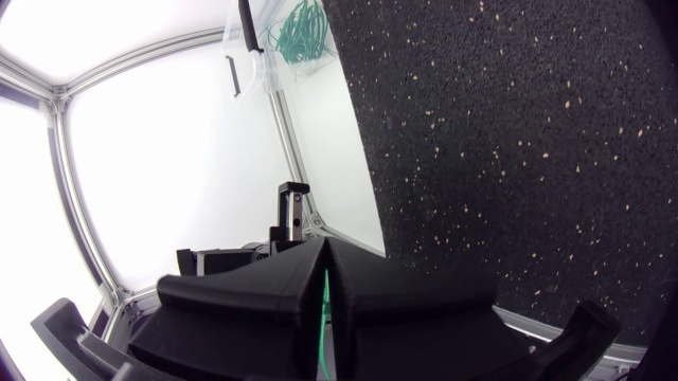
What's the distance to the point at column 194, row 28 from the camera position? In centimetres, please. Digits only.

52.3

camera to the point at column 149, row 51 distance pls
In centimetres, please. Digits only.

48.8

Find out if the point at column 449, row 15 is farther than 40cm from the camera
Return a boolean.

False

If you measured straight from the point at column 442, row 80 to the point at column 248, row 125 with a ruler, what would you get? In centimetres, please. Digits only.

60.1

